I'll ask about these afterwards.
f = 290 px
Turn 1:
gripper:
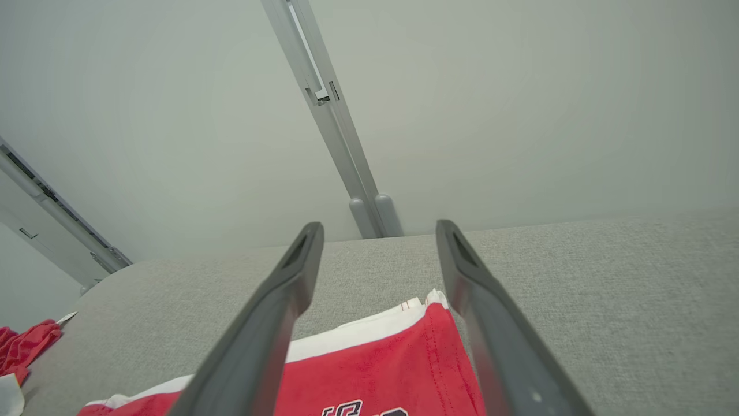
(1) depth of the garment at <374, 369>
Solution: roughly 19.9 cm
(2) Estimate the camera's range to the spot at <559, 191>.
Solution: roughly 56.9 cm
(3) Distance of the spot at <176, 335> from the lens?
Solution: roughly 31.3 cm
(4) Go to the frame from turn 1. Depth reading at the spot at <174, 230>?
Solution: roughly 91.9 cm
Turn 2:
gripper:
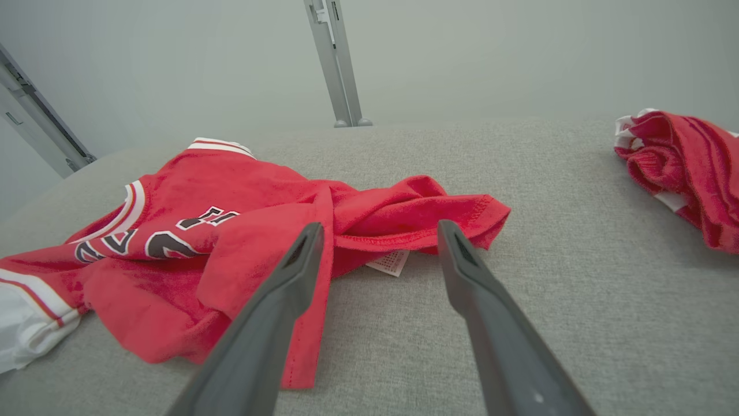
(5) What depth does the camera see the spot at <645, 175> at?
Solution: roughly 21.0 cm
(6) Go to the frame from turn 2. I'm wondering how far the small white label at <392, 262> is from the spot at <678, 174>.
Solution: roughly 21.2 cm
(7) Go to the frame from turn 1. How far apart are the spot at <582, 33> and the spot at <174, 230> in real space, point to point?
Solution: roughly 113.2 cm
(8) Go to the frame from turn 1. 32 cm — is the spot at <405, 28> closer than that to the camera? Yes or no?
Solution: no
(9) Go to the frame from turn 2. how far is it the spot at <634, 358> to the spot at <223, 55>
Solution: roughly 90.3 cm
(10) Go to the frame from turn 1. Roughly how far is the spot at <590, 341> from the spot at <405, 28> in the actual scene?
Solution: roughly 47.5 cm
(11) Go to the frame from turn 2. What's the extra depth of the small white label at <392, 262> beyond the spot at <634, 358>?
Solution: roughly 6.9 cm
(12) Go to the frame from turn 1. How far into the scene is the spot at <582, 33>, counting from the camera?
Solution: roughly 41.2 cm
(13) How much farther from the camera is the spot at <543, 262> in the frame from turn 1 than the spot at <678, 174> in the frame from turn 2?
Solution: 6.2 cm
